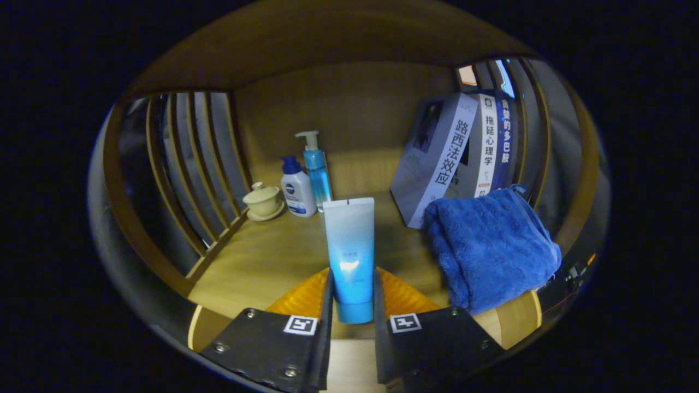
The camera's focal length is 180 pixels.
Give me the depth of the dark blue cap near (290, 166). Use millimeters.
Roughly 294 mm.
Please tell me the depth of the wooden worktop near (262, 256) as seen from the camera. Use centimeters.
Roughly 24.7 cm.
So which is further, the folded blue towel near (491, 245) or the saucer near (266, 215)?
The saucer, I'd say.
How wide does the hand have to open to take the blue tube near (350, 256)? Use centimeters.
About 3.3 cm.
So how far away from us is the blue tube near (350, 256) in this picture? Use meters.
Estimated at 0.124 m.
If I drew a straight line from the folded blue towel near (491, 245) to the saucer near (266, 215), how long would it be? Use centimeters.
~38.0 cm
